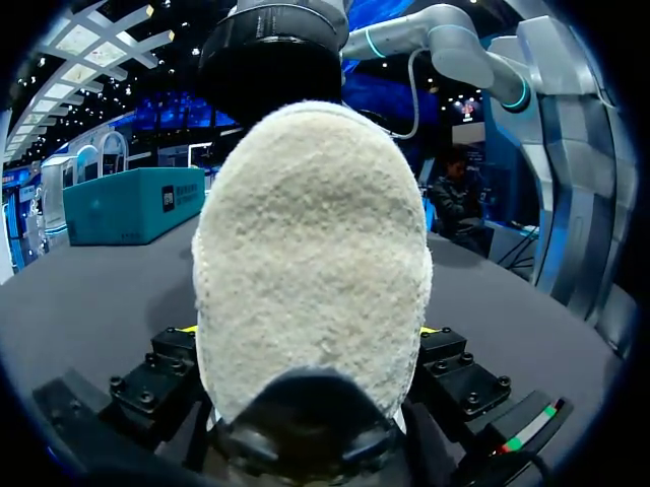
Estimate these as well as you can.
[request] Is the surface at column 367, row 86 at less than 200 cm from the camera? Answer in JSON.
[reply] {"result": false}
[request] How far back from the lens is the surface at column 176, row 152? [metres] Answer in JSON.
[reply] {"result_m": 4.554}
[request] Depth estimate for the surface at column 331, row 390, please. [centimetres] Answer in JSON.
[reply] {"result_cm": 4.0}
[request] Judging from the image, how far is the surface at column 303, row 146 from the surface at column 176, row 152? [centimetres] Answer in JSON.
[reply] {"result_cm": 643.4}
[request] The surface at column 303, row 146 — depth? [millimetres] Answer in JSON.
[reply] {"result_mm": 44}
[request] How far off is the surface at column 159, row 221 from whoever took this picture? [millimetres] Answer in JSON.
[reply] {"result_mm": 346}
